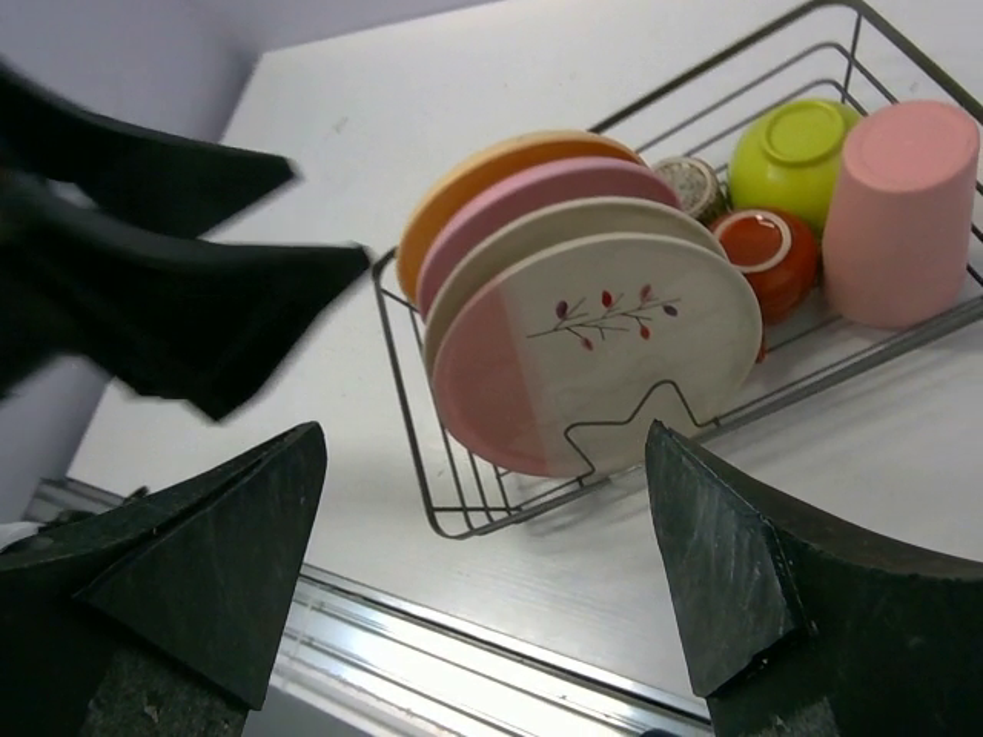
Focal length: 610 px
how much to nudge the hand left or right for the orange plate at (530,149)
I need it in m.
right 0.020
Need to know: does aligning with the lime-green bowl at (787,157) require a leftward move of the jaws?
No.
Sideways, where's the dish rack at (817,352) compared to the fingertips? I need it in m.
right 0.231
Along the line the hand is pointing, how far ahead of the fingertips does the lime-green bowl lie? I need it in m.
0.297
